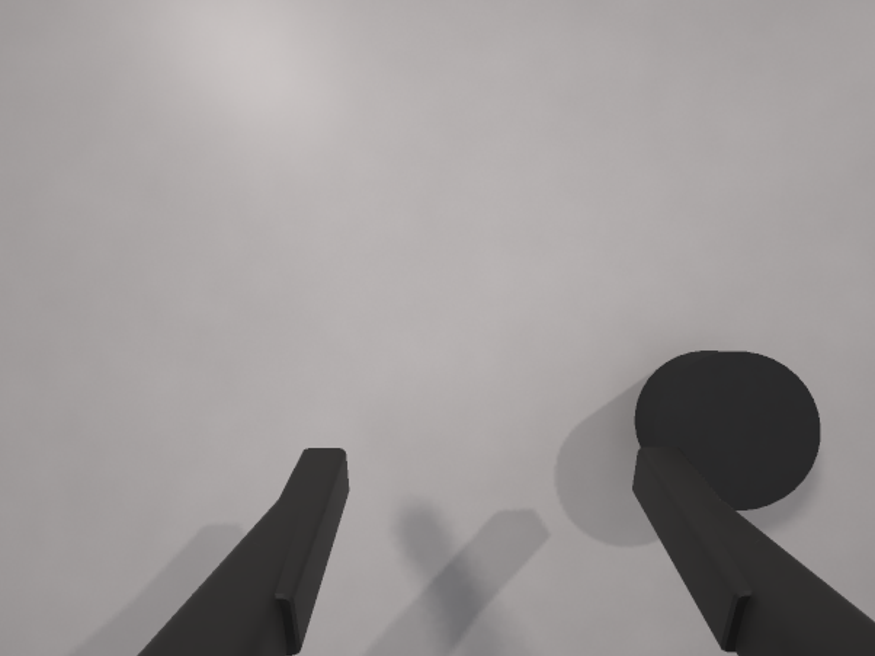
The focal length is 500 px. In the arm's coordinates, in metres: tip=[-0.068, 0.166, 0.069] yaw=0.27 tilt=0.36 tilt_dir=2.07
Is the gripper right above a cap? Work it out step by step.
Cap: pixel (733, 422)
Where the gripper would land: (491, 447)
Offset right in the picture ~ 0.059 m
Offset up in the picture ~ 0.011 m
Picture right, in the arm's axes = (cos(yaw), sin(yaw)) = (cos(0.27), sin(0.27)) = (0.964, 0.267)
Picture up, in the arm's axes = (-sin(yaw), cos(yaw)) = (-0.267, 0.964)
Move = offset right * picture right + offset up * picture up = 0.059 * (0.964, 0.267) + 0.011 * (-0.267, 0.964) = (0.054, 0.026) m
Goal = tip + move = (-0.068, 0.166) + (0.054, 0.026) = (-0.014, 0.192) m
Distance to move = sqrt(0.054**2 + 0.026**2) = 0.060 m
Lined up (within 0.02 m)? 0.060 >= 0.02, so no
